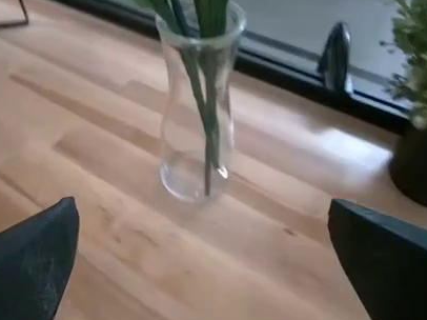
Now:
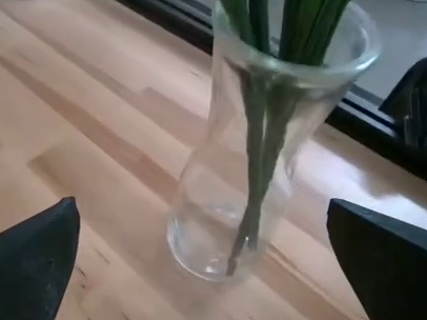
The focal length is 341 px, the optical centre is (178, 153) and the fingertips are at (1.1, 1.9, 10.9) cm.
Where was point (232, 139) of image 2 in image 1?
[187, 100]
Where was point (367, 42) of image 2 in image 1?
[238, 15]
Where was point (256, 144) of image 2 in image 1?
[200, 99]
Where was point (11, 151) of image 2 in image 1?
[37, 140]
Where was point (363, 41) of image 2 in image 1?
[236, 15]
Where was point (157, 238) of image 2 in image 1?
[154, 180]
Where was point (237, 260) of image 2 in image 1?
[209, 184]
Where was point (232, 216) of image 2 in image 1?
[201, 154]
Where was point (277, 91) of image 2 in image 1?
[202, 57]
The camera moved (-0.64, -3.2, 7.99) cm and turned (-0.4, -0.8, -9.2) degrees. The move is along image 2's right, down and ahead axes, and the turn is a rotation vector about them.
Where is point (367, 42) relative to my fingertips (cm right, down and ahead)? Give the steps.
Match in image 1: (238, 15)
Lens distortion: small
Without the rotation = (238, 15) rotated by (0.4, 0.8, 9.2) degrees = (265, 24)
Shift in x = 265 − 367 = -102 px
Pixels from centre = 265 − 178 = 87 px
Depth = (focal length × move right − pixels from centre × move ahead) / shift = (341 × (-0.64) − 87 × 7.99) / (-102) = (-218.24 − 695.13) / (-102) = -913.37 / (-102) = 9.0 cm
Right of the camera = (x − centre x) × depth / focal length = (367 − 178) × 9.0 / 341 = 5.0 cm
Down from the camera = (y − centre y) × depth / focal length = (42 − 153) × 9.0 / 341 = -2.9 cm
From the fingertips = (right, down, depth) − fingertips = (5.0, -2.9, 9.0) − (1.1, 1.9, 10.9) = (3.9, -4.8, -1.9) cm
Would the fingertips close on that exact spot? no
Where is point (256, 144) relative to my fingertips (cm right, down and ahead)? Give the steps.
Match in image 1: (200, 99)
Lens distortion: small
Without the rotation = (200, 99) rotated by (0.4, 0.8, 9.2) degrees = (213, 101)
Shift in x = 213 − 256 = -43 px
Pixels from centre = 213 − 178 = 35 px
Depth = (focal length × move right − pixels from centre × move ahead) / shift = (341 × (-0.64) − 35 × 7.99) / (-43) = (-218.24 − 279.65) / (-43) = -497.89 / (-43) = 11.6 cm
Right of the camera = (x − centre x) × depth / focal length = (256 − 178) × 11.6 / 341 = 2.7 cm
Down from the camera = (y − centre y) × depth / focal length = (144 − 153) × 11.6 / 341 = -0.3 cm
From the fingertips = (right, down, depth) − fingertips = (2.7, -0.3, 11.6) − (1.1, 1.9, 10.9) = (1.6, -2.2, 0.7) cm
Would the fingertips close on that exact spot? maybe
